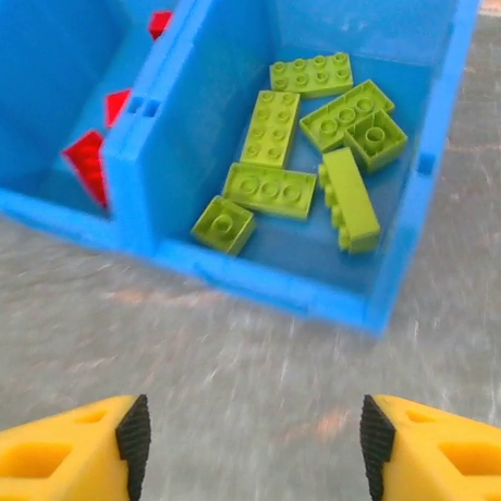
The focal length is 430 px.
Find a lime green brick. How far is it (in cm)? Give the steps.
Position in the image: (267, 190)
Endpoints: (226, 182), (312, 197)
Size in the image = √((312 − 226)² + (197 − 182)²) = 87 px
True size ≈ 6.4 cm
Distance = focal length × true size ÷ size in the image = 430 × 6.4 ÷ 87 = 31.6 cm
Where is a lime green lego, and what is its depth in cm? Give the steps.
Position in the image: (272, 126)
Endpoints: (251, 123), (293, 134)
Size in the image = √((293 − 251)² + (134 − 123)²) = 43 px
True size ≈ 3.4 cm
Distance = focal length × true size ÷ size in the image = 430 × 3.4 ÷ 43 = 34.0 cm
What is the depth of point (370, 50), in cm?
33.7
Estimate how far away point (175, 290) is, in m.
0.311
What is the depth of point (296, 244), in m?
0.303
